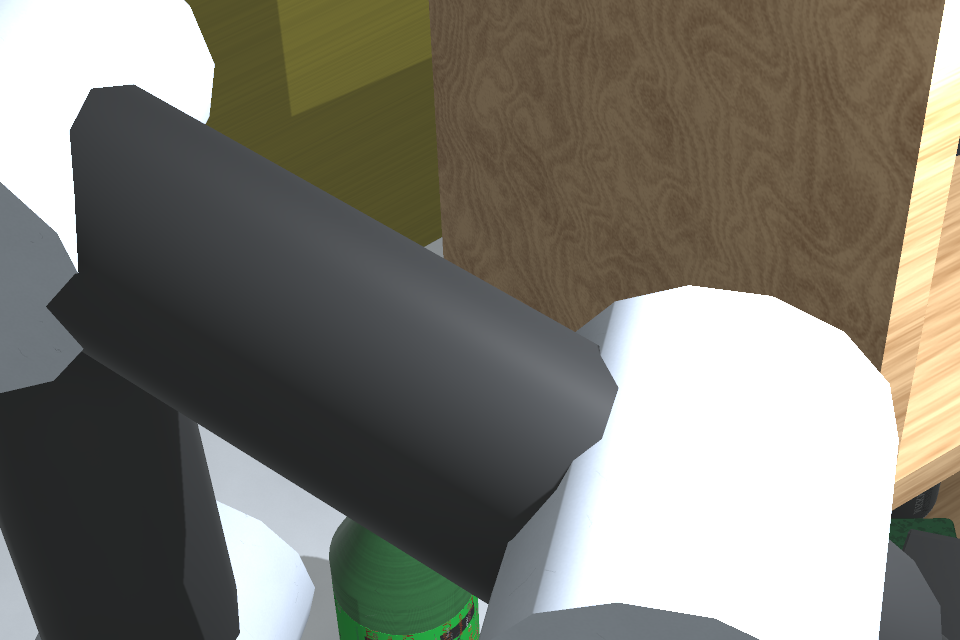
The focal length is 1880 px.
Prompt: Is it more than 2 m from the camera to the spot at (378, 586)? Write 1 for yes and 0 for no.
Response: 0

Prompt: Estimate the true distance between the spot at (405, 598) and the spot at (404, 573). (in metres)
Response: 0.012 m

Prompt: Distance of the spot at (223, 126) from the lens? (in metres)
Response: 1.282 m

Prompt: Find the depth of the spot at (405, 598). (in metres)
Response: 0.811 m

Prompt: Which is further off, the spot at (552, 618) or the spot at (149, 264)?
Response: the spot at (149, 264)

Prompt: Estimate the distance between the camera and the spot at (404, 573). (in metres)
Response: 0.808 m

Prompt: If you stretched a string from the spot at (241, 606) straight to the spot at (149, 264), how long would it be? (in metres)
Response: 0.253 m

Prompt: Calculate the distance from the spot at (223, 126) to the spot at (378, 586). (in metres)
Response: 0.548 m

